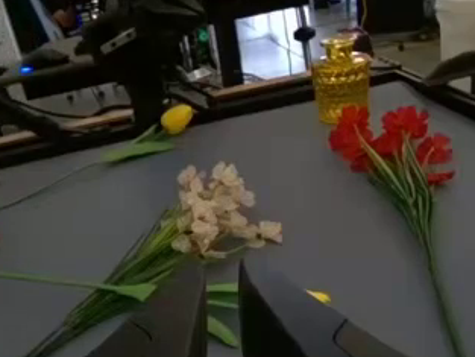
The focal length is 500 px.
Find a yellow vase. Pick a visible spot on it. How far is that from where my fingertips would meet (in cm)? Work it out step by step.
Where the fingertips would meet: at (225, 276), depth ≈ 10.9 cm
Yellow vase: at (340, 72), depth ≈ 60.2 cm
Ahead = object depth − fingertip depth = 60.2 − 10.9 = 49.3 cm
Right of the fingertips ≈ 18.8 cm
Down from the fingertips ≈ -16.5 cm
Straight-line distance = √(ahead² + right² + down²) = √(49.3² + 18.8² + (-16.5)²) = 55.3 cm
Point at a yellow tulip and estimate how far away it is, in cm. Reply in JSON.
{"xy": [178, 116], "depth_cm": 68.3}
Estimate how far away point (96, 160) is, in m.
0.687
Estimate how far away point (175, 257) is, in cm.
39.4
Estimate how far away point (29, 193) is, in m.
0.628
